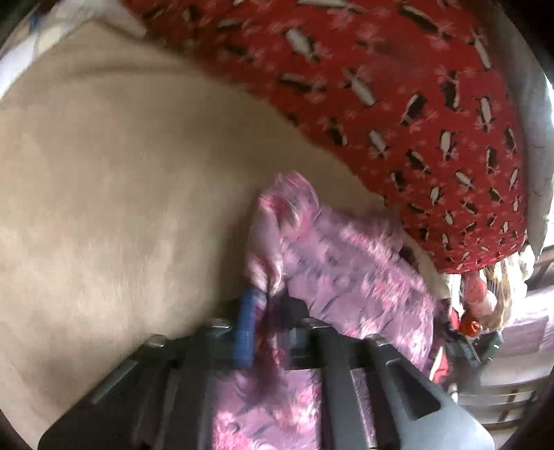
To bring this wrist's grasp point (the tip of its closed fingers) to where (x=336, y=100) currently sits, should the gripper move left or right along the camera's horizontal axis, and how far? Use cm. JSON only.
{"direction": "right", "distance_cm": 6.8}

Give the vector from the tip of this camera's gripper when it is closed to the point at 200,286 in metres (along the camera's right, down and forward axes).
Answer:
(-0.048, 0.006, 0.006)

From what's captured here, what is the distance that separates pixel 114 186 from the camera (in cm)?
11.5

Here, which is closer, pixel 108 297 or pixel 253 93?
pixel 108 297

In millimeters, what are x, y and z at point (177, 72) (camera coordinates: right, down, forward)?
(-89, -150, 151)

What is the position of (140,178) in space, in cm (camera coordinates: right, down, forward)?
(-9.1, -3.4, 12.6)

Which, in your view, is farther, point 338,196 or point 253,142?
point 338,196

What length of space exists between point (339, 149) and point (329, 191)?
0.206ft

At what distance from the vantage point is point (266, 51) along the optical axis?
0.149 m

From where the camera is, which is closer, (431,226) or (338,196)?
(338,196)

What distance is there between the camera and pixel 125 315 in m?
0.105

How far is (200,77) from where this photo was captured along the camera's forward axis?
0.537ft

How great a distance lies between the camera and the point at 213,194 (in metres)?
0.153

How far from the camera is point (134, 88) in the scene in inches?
4.98

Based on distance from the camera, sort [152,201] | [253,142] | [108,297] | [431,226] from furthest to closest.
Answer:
[431,226] → [253,142] → [152,201] → [108,297]

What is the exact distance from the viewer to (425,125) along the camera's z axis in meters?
0.161

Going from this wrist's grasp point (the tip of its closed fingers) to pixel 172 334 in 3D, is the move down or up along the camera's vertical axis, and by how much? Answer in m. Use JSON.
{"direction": "down", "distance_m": 0.038}

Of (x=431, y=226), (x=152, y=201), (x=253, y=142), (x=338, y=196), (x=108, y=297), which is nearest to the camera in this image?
(x=108, y=297)

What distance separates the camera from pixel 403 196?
272 mm

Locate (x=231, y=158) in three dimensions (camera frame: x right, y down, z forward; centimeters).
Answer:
(-3.2, -5.6, 16.6)

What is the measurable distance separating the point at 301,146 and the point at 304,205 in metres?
0.094

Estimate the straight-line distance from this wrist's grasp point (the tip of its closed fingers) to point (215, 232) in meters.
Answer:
0.053

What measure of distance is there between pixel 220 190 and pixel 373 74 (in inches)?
6.88

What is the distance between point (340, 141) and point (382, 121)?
0.060m

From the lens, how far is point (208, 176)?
0.503 feet

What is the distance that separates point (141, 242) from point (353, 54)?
227 mm
